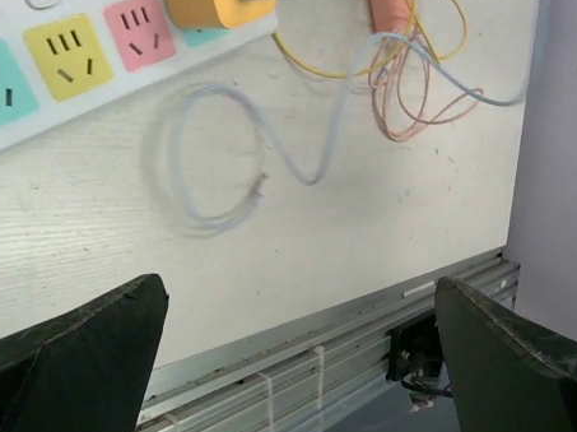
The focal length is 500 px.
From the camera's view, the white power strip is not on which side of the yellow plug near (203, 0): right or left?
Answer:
right
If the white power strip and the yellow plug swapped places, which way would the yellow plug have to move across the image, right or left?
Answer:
left
